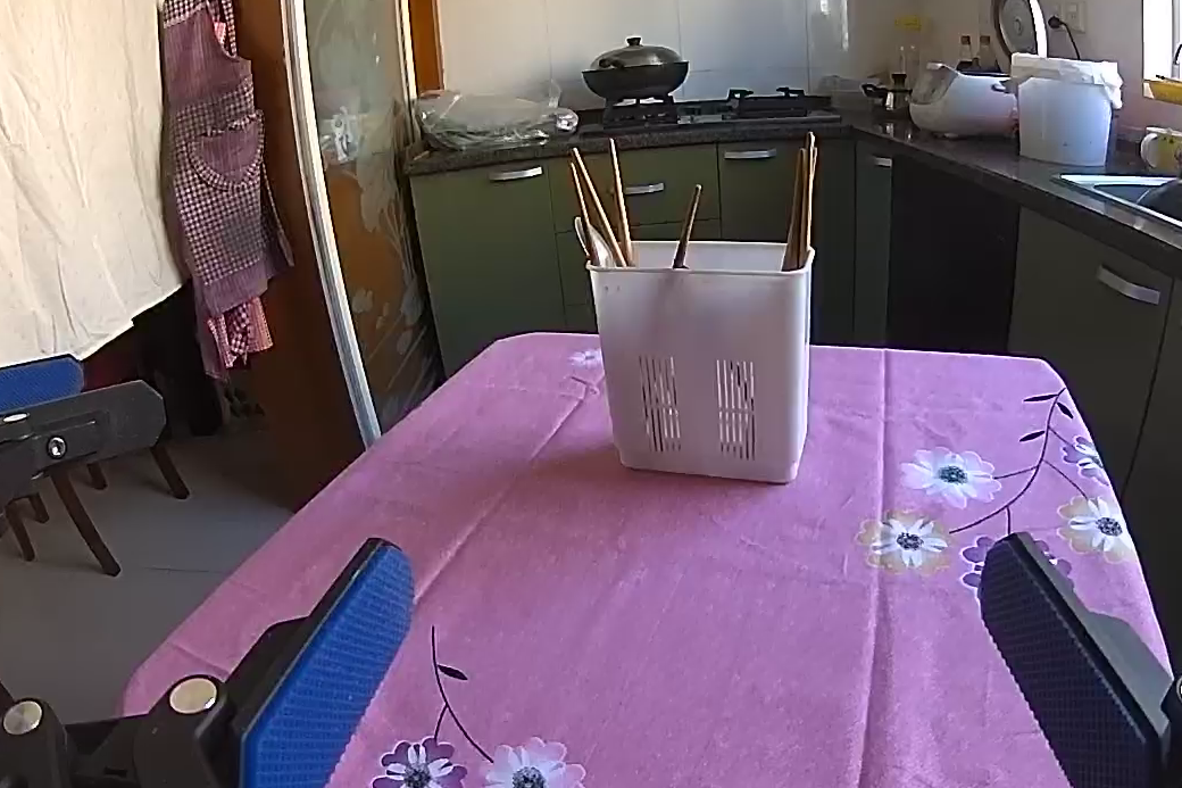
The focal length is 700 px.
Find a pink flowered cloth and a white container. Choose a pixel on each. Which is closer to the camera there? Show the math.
Pink flowered cloth: pixel (697, 772), depth ≈ 27.6 cm
White container: pixel (704, 347), depth ≈ 44.8 cm
Compare the depths: 27.6 < 44.8
Closer to the camera: pink flowered cloth
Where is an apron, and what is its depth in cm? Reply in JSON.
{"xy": [224, 218], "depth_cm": 118.8}
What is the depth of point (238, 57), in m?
1.113
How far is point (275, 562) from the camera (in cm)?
41.3
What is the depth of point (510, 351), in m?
0.730
